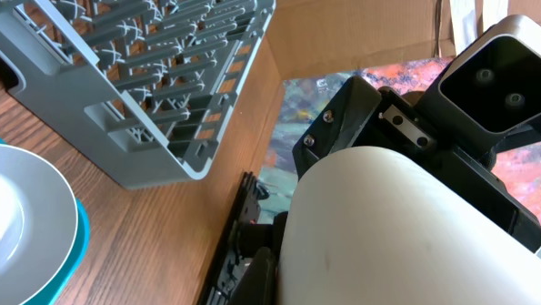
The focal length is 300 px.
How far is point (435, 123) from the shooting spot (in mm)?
177

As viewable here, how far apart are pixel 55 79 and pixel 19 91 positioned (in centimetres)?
4.3

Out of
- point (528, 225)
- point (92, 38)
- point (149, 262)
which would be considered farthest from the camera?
point (149, 262)

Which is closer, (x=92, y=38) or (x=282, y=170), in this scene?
(x=92, y=38)

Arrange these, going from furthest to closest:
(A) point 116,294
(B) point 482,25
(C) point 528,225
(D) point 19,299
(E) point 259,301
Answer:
1. (B) point 482,25
2. (A) point 116,294
3. (D) point 19,299
4. (C) point 528,225
5. (E) point 259,301

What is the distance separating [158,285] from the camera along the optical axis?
397 mm

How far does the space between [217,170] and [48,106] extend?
12.16 inches

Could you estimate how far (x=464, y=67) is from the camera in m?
0.142

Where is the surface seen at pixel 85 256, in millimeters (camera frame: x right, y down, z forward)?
(-194, 109, 312)

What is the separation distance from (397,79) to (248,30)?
20.91 inches

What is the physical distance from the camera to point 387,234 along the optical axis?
0.195ft

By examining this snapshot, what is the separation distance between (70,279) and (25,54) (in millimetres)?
213

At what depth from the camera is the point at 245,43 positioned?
54.4 cm

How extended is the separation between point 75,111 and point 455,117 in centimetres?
30.0

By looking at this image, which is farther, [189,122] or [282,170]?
[282,170]

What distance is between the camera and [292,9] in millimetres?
741

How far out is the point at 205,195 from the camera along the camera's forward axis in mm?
512

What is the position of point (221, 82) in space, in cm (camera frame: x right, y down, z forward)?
(-7.7, -11.1, 47.2)

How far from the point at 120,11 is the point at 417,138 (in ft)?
1.045

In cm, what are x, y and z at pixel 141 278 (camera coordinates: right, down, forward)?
(-16.3, 15.9, 37.4)

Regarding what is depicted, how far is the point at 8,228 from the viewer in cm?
24.9

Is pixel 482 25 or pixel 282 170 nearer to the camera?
pixel 482 25

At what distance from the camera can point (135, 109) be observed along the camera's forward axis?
262 millimetres
